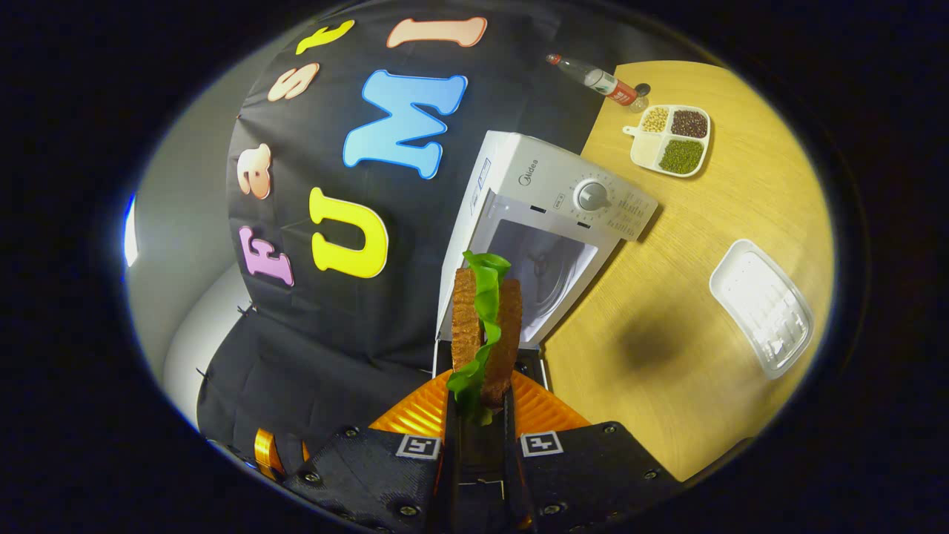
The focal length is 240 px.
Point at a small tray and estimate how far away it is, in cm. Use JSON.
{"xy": [647, 160], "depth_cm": 26.3}
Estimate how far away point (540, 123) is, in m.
0.465
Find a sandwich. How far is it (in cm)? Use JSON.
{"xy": [485, 295], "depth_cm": 11.0}
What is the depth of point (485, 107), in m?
0.451
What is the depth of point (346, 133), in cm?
47.4
